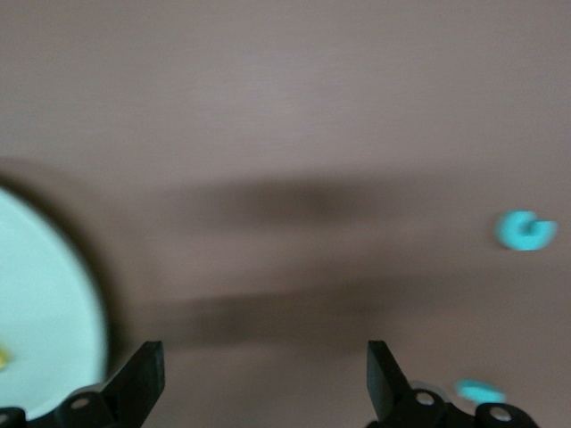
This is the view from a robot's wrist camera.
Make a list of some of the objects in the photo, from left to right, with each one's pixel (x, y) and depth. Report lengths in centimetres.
- turquoise plastic piece: [53, 333]; 21.1 cm
- turquoise plastic piece: [479, 392]; 22.3 cm
- turquoise plastic piece: [518, 230]; 20.0 cm

